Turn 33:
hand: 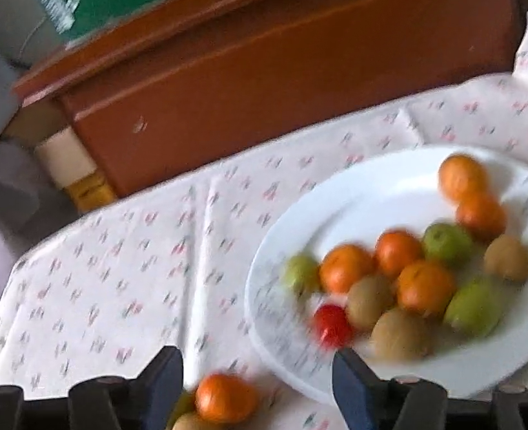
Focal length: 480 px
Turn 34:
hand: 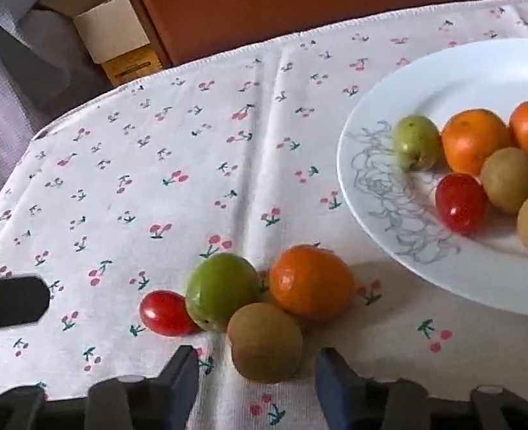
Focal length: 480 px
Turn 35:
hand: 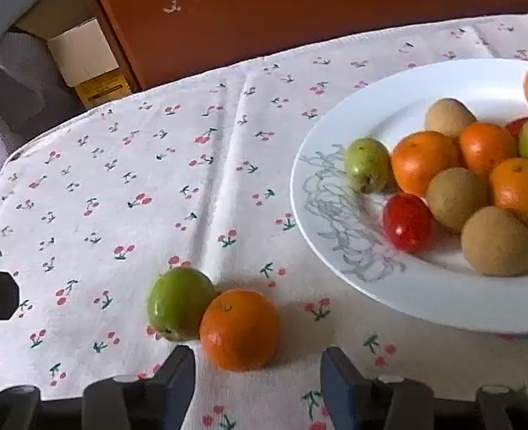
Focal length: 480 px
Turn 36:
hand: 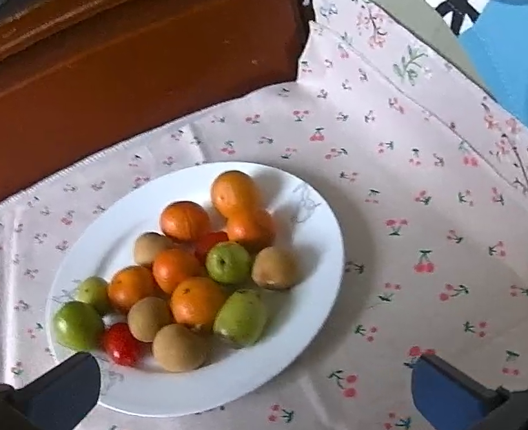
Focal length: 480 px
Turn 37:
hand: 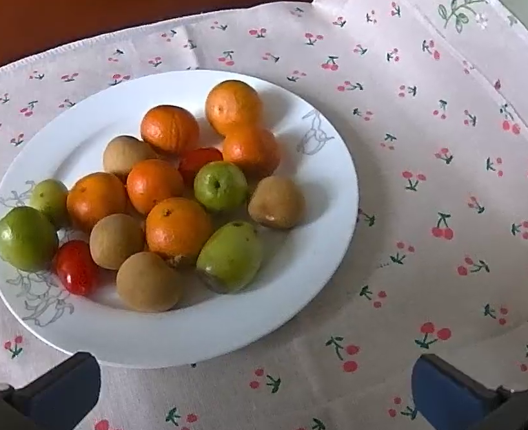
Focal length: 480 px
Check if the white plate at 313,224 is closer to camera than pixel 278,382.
No
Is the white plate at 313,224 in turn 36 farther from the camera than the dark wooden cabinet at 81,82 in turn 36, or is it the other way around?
The dark wooden cabinet
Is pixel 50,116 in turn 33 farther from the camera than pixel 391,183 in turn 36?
Yes
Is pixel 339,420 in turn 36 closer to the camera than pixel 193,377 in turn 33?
Yes
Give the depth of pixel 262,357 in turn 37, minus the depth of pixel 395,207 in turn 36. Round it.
-12cm
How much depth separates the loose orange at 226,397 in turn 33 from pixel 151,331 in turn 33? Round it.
Approximately 10cm
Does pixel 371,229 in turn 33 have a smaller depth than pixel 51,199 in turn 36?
Yes
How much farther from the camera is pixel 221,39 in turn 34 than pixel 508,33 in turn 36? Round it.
20cm
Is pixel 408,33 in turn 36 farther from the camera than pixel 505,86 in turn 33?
No
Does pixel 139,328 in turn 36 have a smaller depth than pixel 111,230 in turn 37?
No
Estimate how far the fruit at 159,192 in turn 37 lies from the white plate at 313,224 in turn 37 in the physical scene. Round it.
Approximately 8cm
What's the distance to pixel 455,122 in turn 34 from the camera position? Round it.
Approximately 21cm
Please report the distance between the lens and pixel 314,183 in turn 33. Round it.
Approximately 39cm
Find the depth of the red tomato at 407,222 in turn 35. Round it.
Approximately 19cm
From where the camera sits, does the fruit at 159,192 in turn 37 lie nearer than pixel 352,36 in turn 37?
Yes
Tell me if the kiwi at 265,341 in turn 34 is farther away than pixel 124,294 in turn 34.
No
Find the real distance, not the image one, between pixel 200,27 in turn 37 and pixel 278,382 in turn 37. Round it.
Approximately 29cm
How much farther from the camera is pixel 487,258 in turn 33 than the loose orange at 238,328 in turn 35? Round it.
6cm
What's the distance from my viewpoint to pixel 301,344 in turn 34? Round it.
Approximately 17cm
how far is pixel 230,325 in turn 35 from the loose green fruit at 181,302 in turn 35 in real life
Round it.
Approximately 3cm
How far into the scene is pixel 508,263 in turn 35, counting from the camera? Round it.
Approximately 17cm
